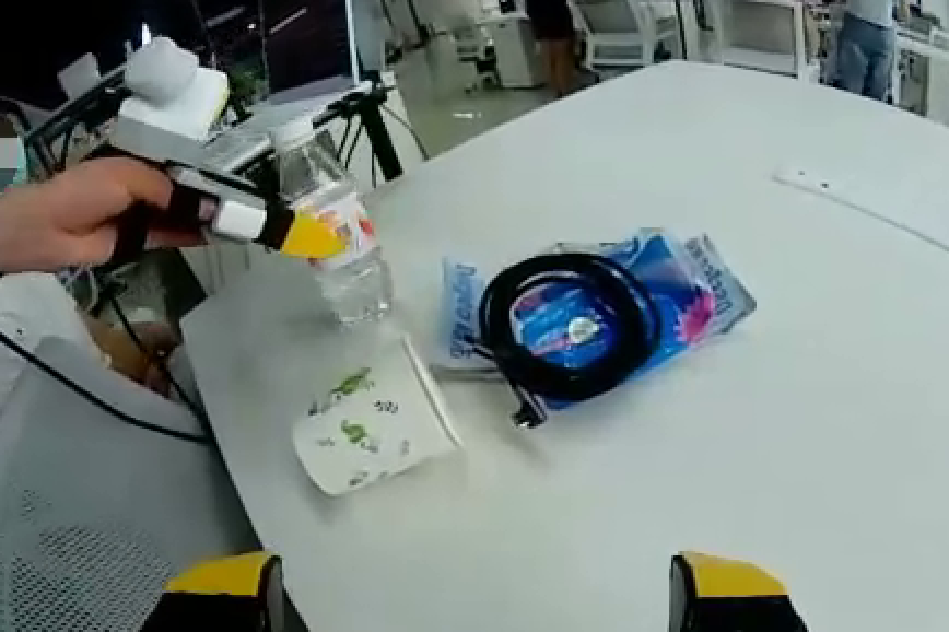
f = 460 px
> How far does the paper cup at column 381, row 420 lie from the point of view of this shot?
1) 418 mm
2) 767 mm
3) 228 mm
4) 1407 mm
3) 228 mm
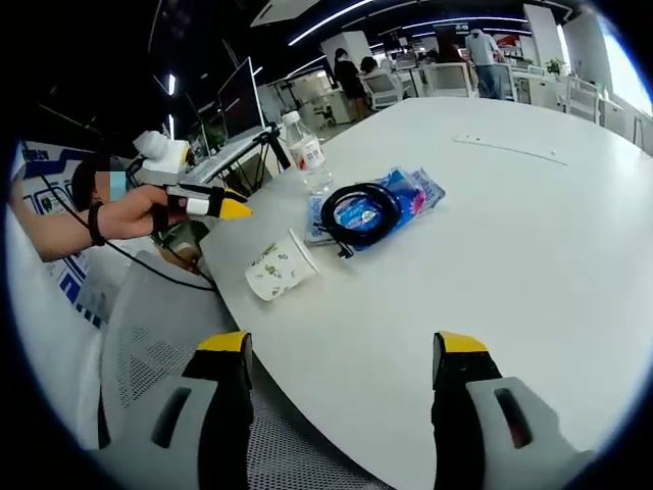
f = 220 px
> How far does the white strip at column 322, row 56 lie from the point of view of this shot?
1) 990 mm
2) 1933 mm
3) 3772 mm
3) 3772 mm
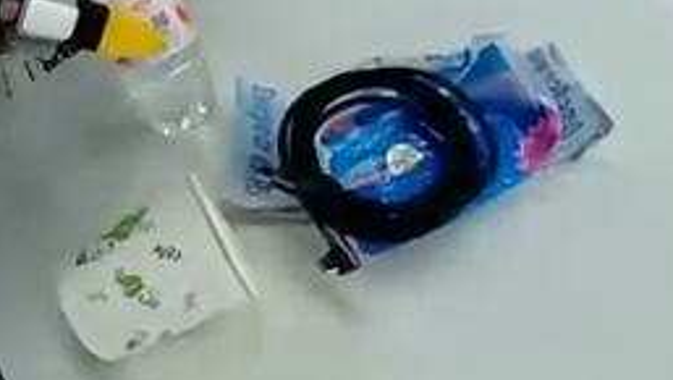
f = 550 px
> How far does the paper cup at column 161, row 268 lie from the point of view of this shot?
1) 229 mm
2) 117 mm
1) 229 mm
